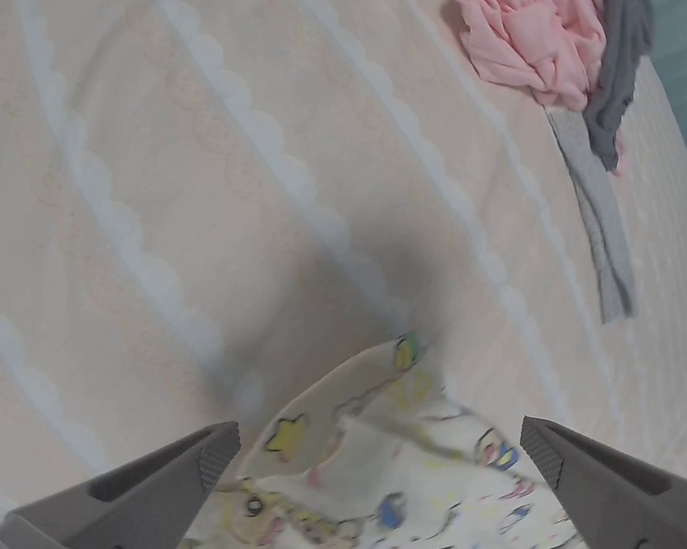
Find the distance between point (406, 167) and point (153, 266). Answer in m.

0.138

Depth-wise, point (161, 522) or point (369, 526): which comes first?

point (161, 522)

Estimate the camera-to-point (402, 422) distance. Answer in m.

0.126

